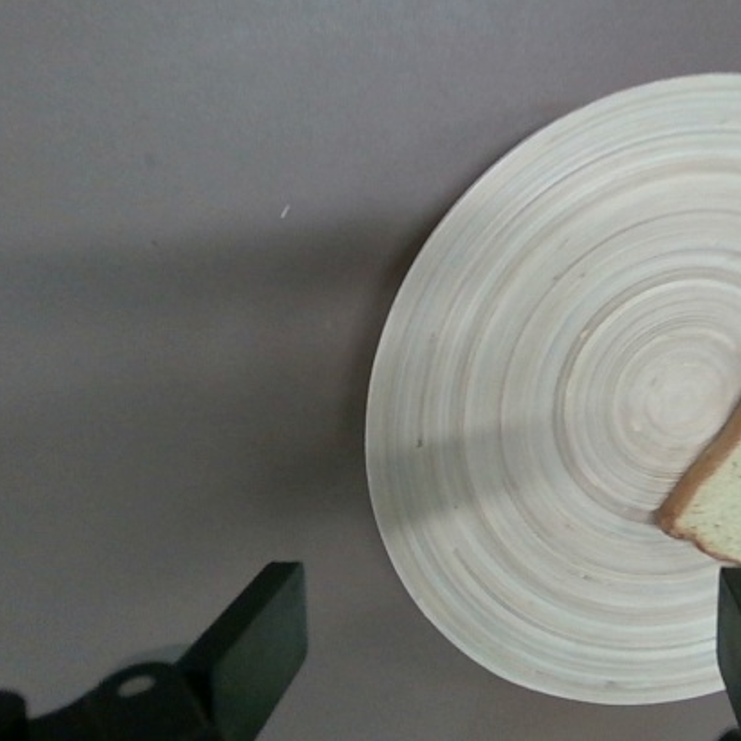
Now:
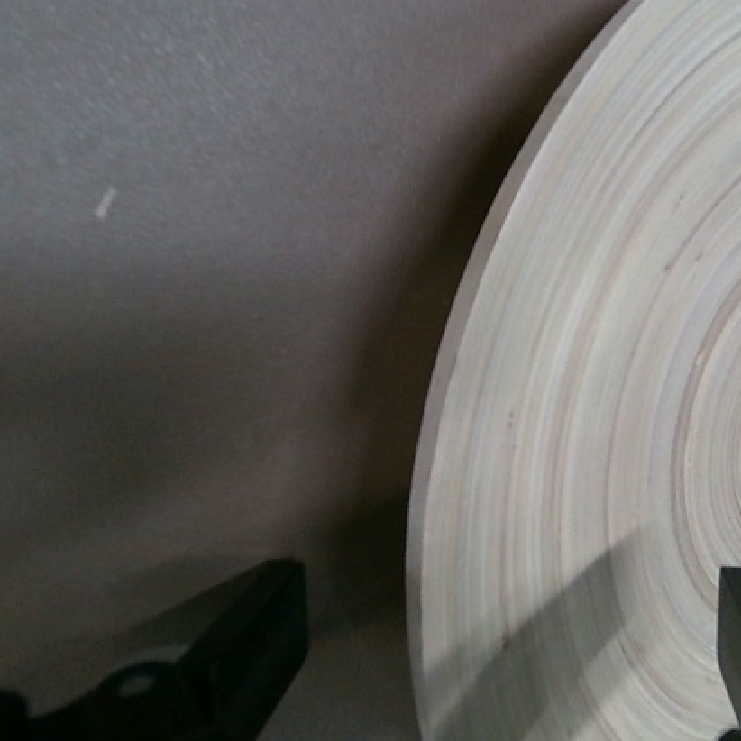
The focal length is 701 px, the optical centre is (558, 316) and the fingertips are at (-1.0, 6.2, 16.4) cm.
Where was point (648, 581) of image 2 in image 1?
[528, 452]
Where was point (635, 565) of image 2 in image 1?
[519, 440]
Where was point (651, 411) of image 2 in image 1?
[540, 357]
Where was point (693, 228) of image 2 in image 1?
[577, 258]
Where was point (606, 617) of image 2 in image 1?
[493, 461]
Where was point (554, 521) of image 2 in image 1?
[460, 398]
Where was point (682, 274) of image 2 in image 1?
[568, 283]
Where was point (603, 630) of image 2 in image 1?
[490, 466]
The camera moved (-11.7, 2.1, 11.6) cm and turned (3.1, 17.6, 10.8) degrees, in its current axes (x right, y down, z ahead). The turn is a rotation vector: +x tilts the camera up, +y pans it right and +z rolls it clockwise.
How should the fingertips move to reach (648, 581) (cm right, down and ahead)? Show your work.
Match in image 1: (528, 452)
Lens distortion: small
With the camera's turn undone = (528, 452) rotated by (-3.1, -17.6, -10.8) degrees = (334, 526)
Parallax in x = 334 - 648 = -314 px
Pixels from centre = 334 - 558 = -224 px
Depth = (focal length × move right - pixels from centre × move ahead) / parallax = (701 × (-11.7) - (-224) × 11.6) / (-314) = (-8201.7 - (-2598.4)) / (-314) = -5603.3 / (-314) = 17.8 cm
Right of the camera = (x - centre x) × depth / focal length = (648 - 558) × 17.8 / 701 = 2.3 cm
Down from the camera = (y - centre y) × depth / focal length = (581 - 316) × 17.8 / 701 = 6.7 cm
From the fingertips = (right, down, depth) - fingertips = (2.3, 6.7, 17.8) - (-1.0, 6.2, 16.4) = (3.3, 0.5, 1.4) cm
Would the fingertips close on that exact spot? maybe
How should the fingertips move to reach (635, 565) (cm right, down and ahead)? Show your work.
Match in image 1: (519, 440)
Lens distortion: small
With the camera's turn undone = (519, 440) rotated by (-3.1, -17.6, -10.8) degrees = (322, 516)
Parallax in x = 322 - 635 = -313 px
Pixels from centre = 322 - 558 = -236 px
Depth = (focal length × move right - pixels from centre × move ahead) / parallax = (701 × (-11.7) - (-236) × 11.6) / (-313) = (-8201.7 - (-2737.6)) / (-313) = -5464.1 / (-313) = 17.5 cm
Right of the camera = (x - centre x) × depth / focal length = (635 - 558) × 17.5 / 701 = 1.9 cm
Down from the camera = (y - centre y) × depth / focal length = (565 - 316) × 17.5 / 701 = 6.2 cm
From the fingertips = (right, down, depth) - fingertips = (1.9, 6.2, 17.5) - (-1.0, 6.2, 16.4) = (2.9, 0.0, 1.1) cm
Would the fingertips close on that exact spot? maybe
